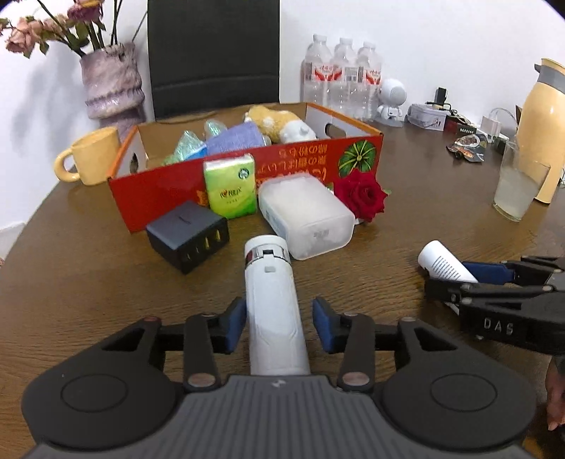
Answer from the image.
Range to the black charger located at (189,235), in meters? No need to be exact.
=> approx. 0.21 meters
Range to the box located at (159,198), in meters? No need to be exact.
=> approx. 0.25 meters
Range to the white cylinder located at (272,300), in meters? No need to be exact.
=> approx. 0.13 meters
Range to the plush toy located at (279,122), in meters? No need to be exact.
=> approx. 0.41 meters
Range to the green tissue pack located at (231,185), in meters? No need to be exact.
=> approx. 0.25 meters
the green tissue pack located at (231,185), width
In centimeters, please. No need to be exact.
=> approx. 5 centimeters
